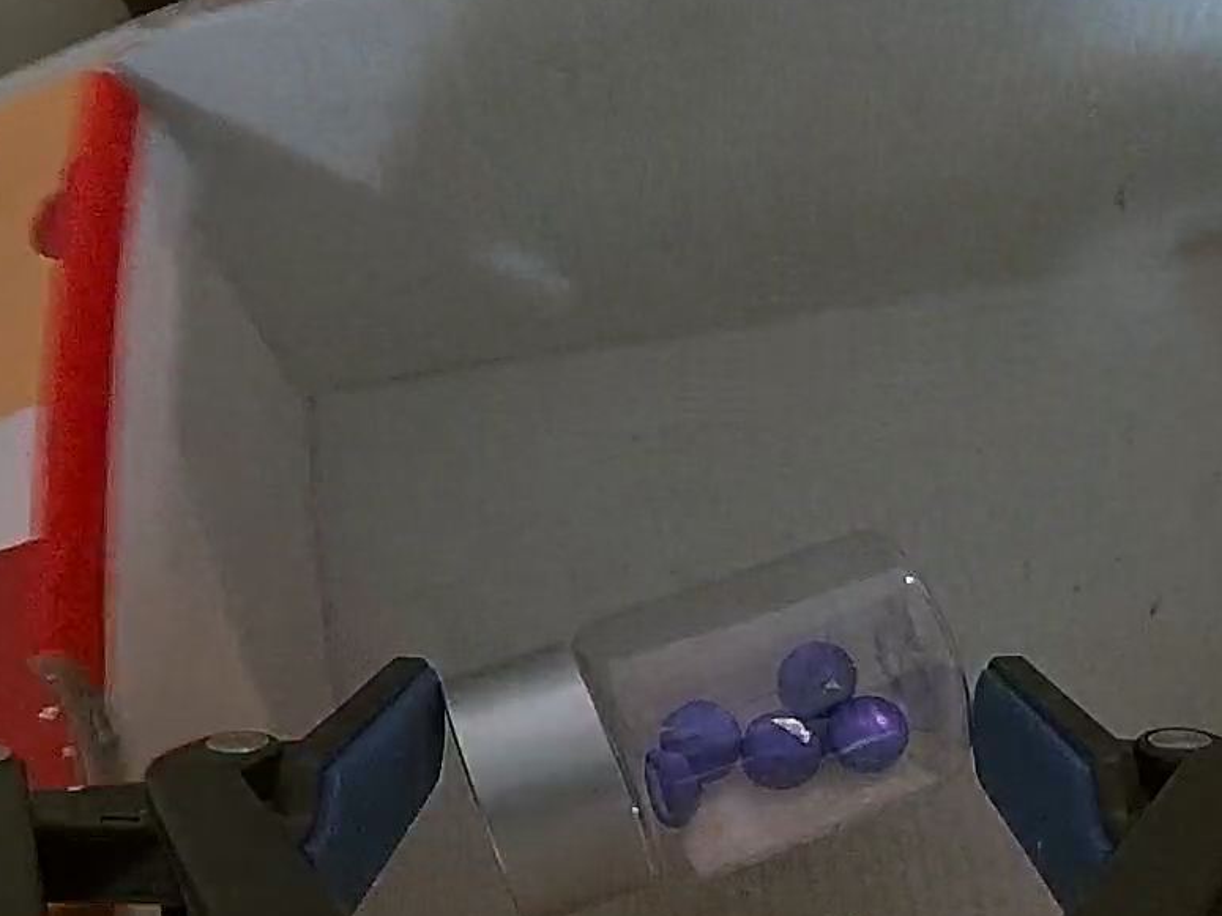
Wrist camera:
Q1. The bead jar — how long is it? No need to be exact.
A1. 0.06 metres

Q2. Can you estimate how wide the bead jar actually is? No need to be exact.
A2. 0.04 metres

Q3. Depth estimate for the box seen at (1154,248), please. No need to be exact.
A3. 0.26 metres

